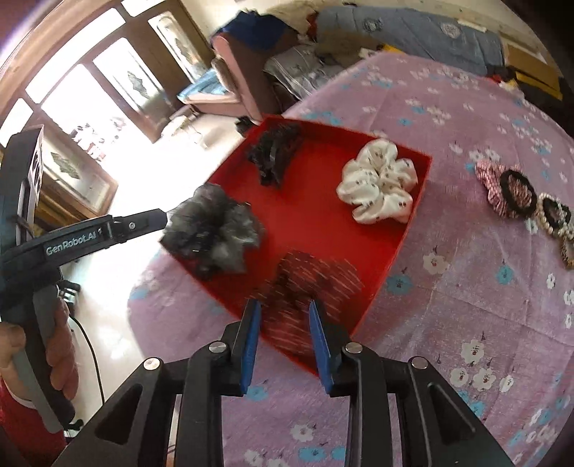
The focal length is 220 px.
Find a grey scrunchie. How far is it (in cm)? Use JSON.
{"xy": [212, 234], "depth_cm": 21.1}
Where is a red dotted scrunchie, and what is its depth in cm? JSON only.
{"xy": [309, 284], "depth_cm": 16.0}
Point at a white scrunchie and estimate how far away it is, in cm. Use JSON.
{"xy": [379, 181], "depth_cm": 19.3}
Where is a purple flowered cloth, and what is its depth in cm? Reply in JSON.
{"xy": [466, 305], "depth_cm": 14.2}
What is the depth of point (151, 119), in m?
2.393
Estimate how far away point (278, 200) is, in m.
0.250
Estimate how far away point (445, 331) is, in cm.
14.2
